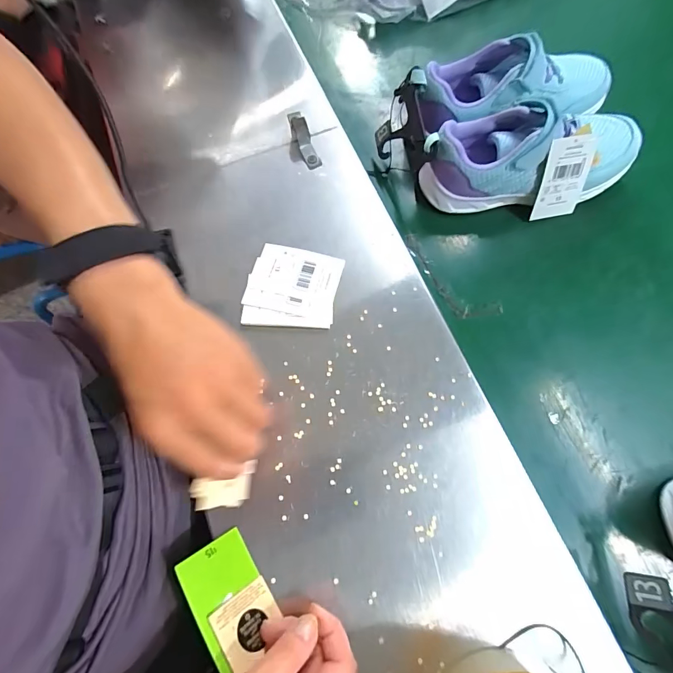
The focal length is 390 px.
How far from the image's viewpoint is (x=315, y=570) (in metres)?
0.287

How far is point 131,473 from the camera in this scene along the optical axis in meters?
0.282

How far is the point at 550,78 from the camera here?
1.231 feet

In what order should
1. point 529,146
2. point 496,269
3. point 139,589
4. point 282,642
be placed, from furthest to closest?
point 496,269 > point 529,146 > point 139,589 > point 282,642

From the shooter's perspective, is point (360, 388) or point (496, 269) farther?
point (496, 269)

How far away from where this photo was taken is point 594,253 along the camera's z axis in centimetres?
37.9

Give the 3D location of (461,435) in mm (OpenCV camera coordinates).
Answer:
(100, 79, 313)

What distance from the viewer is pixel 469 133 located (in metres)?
0.379

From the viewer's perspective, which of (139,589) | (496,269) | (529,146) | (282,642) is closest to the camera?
(282,642)

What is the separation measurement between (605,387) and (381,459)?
0.689ft

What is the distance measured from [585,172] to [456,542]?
0.348 metres

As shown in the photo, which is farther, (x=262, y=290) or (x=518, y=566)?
(x=262, y=290)

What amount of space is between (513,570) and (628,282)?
279mm

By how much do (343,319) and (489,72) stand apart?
30.5 centimetres

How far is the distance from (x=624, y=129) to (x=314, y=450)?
0.408 m

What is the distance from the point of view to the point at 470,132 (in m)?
0.378

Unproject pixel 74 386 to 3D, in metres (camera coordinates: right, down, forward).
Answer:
(-0.174, 0.033, 0.260)

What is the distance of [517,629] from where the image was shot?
0.273 meters

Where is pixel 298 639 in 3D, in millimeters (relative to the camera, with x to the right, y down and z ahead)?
(-23, 183, 240)

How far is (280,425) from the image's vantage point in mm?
318

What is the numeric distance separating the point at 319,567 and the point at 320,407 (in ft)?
0.376

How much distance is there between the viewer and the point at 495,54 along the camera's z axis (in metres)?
0.379
